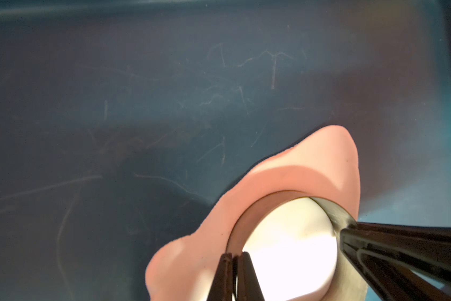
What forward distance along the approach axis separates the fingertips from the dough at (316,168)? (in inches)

1.7

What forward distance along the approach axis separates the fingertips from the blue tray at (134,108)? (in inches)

1.2

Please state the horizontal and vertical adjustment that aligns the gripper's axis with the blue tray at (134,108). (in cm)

left by 5.1 and up by 6.8

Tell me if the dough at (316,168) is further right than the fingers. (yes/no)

Yes

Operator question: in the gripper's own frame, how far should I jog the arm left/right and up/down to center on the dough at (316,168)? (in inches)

right by 2.1 and up by 1.1

